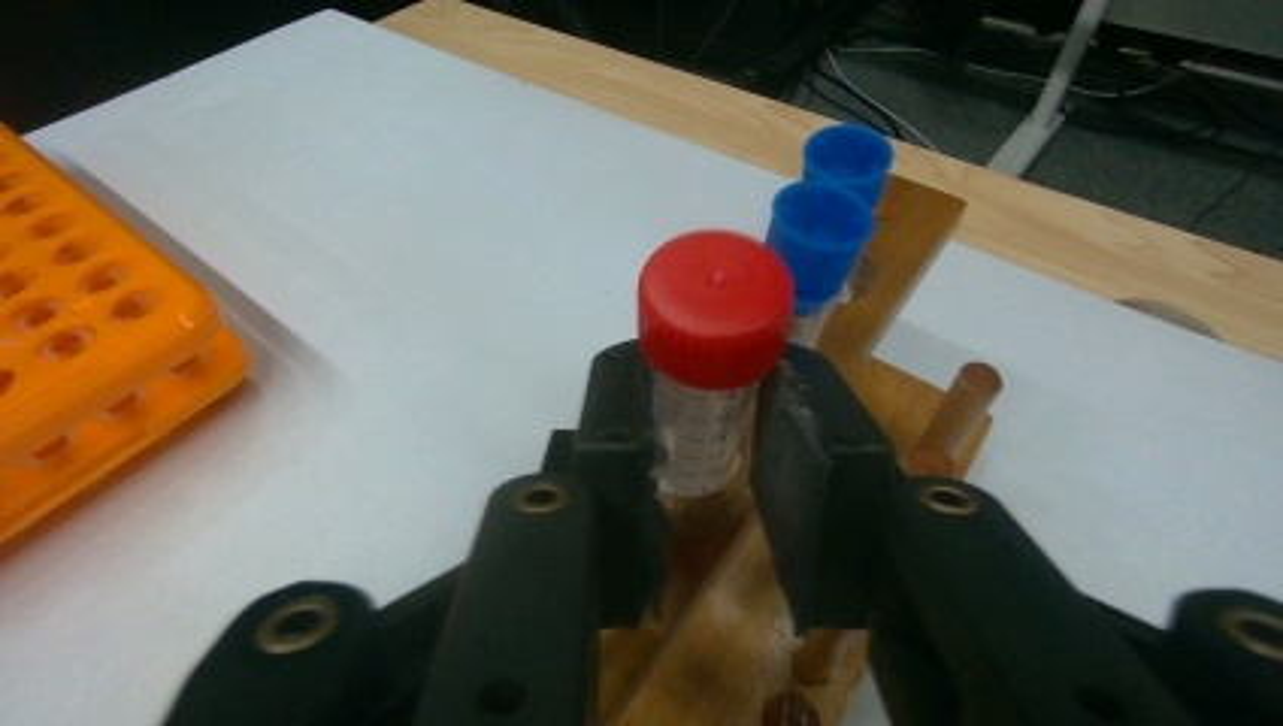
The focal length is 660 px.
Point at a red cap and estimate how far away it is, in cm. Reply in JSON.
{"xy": [715, 285], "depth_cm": 7.4}
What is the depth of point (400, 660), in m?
0.062
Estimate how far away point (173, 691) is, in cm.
17.9
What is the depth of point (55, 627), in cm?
19.1
